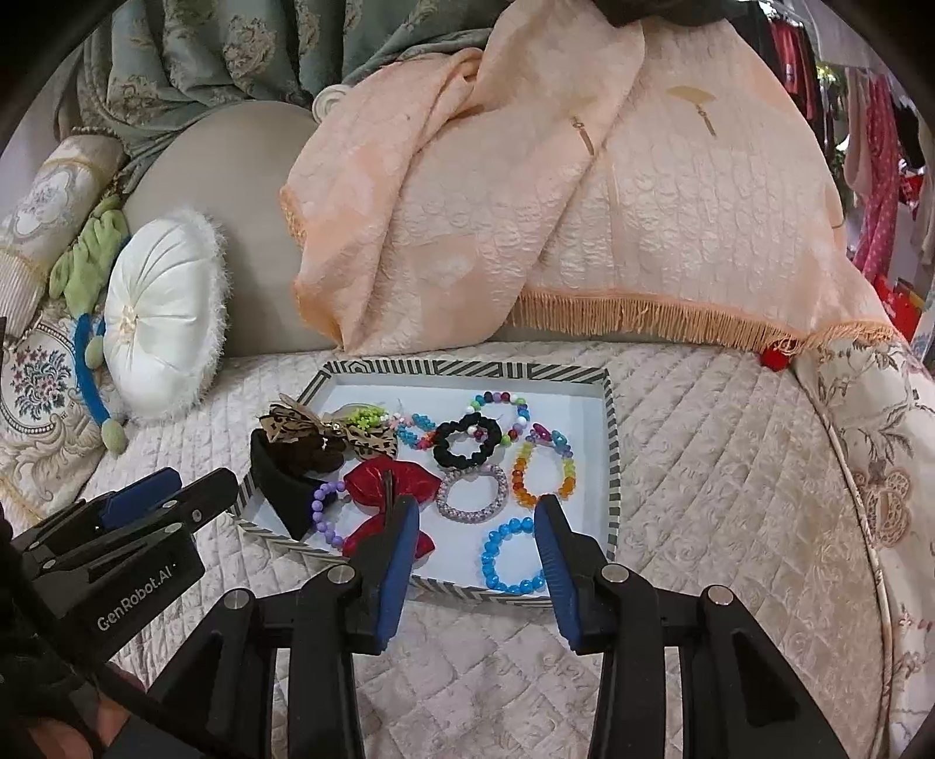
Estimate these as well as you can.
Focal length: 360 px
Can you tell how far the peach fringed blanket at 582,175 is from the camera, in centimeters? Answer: 30.8 cm
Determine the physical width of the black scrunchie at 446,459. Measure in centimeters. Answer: 6.4 cm
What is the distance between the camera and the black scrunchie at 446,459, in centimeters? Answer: 31.4 cm
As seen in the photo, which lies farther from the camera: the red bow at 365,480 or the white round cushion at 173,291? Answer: the white round cushion
